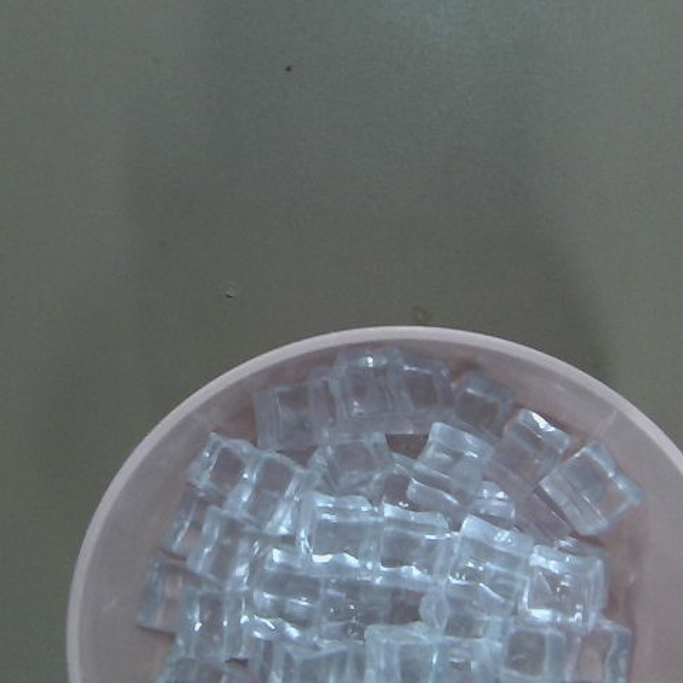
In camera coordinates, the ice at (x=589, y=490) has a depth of 22.4 centimeters.
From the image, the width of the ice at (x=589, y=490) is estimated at 2.4 centimeters.
